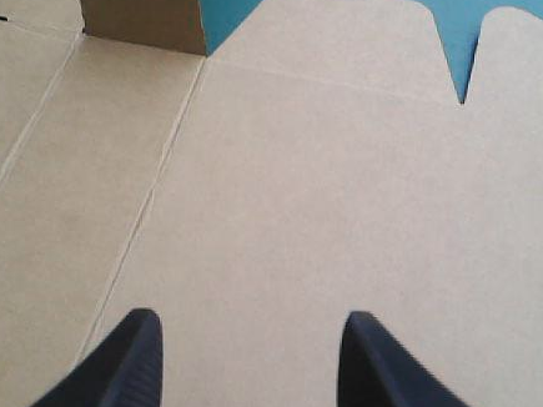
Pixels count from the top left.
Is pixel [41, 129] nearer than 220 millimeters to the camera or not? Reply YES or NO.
NO
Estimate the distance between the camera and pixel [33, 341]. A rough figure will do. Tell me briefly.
Roughly 337 millimeters from the viewpoint.
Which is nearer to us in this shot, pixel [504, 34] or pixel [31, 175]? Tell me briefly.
Pixel [31, 175] is nearer.
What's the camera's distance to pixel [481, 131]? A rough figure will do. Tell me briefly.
It's 416 millimeters away.
